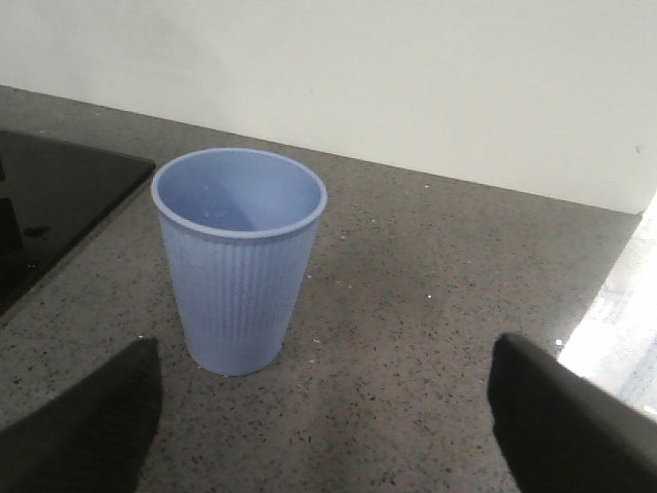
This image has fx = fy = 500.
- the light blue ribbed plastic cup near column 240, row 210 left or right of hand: Left.
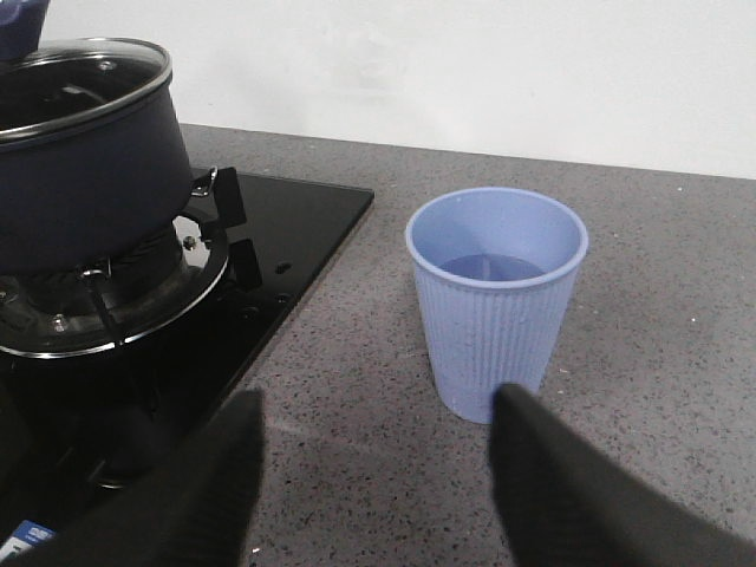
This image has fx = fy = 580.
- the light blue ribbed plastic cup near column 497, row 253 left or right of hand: Right.
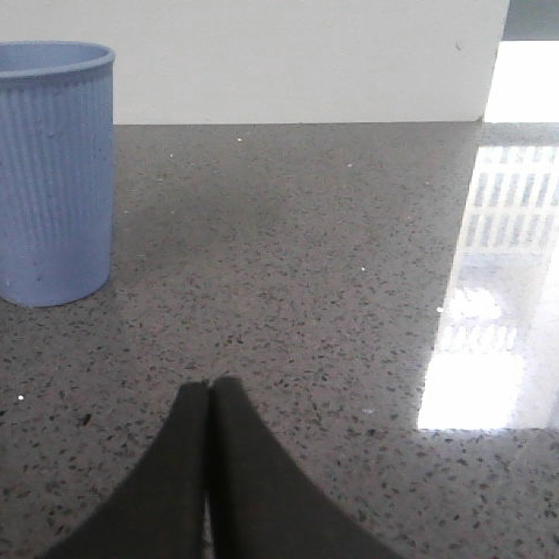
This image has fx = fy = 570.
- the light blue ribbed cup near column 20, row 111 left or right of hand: Left.
